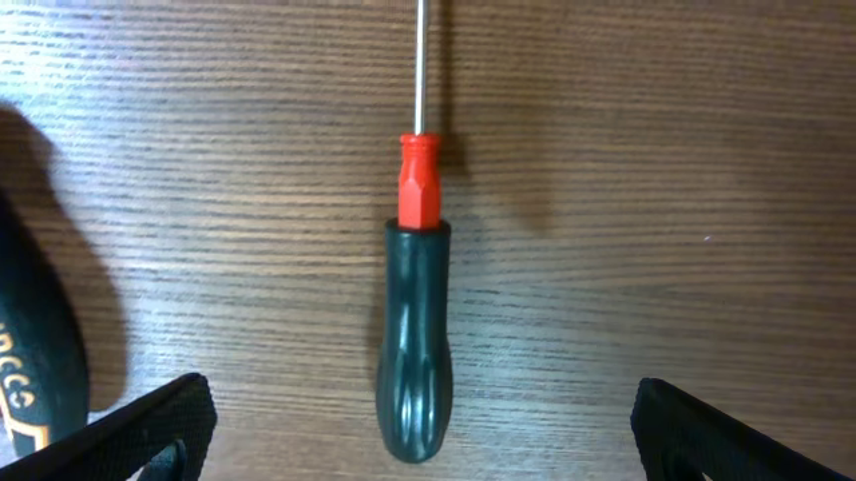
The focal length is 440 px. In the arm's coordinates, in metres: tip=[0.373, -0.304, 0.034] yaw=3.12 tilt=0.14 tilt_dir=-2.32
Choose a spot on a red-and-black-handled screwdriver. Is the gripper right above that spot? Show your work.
Red-and-black-handled screwdriver: at (415, 369)
Going straight down, the gripper lands at: (415, 339)
Gap right in the image ≈ -0.001 m
Gap up in the image ≈ -0.009 m
Image right, in the arm's axes = (cos(yaw), sin(yaw)) = (cos(3.12), sin(3.12)) = (-1.000, 0.022)
Image up, in the arm's axes = (-sin(yaw), cos(yaw)) = (-0.022, -1.000)
Move = gap right × image right + gap up × image up = -0.001 × (-1.000, 0.022) + (-0.009) × (-0.022, -1.000) = (0.001, 0.009) m
New position = tip + move = (0.373, -0.304) + (0.001, 0.009) = (0.374, -0.295) m
Length of the move = √(0.001² + 0.009²) = 0.009 m
Lined up (within 0.02 m)? 0.009 < 0.02, so yes
